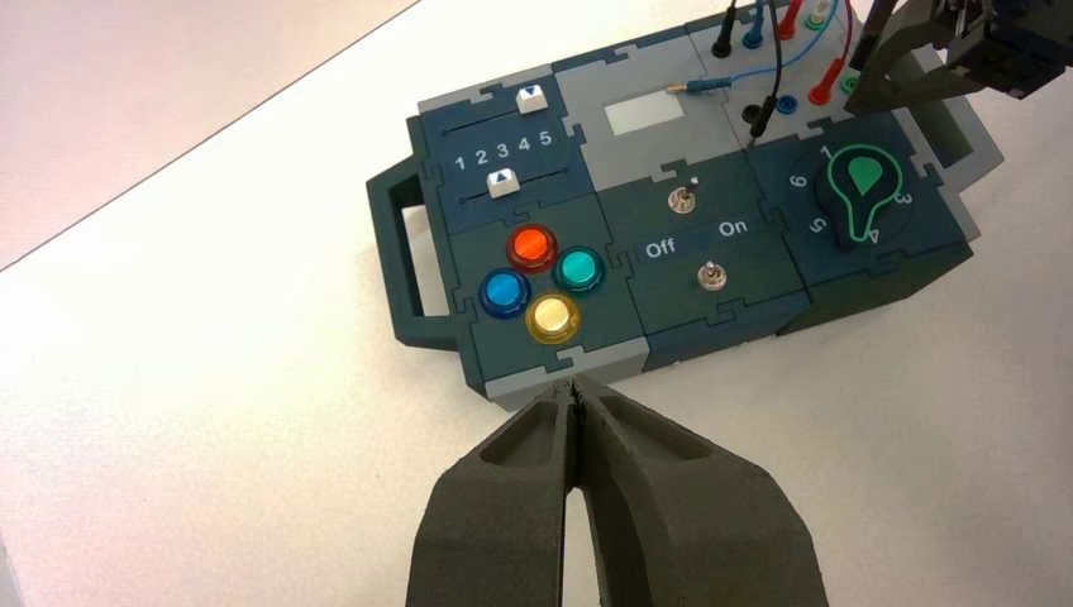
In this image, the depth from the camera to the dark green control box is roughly 34.7 cm.
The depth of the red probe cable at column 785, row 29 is 37.2 cm.
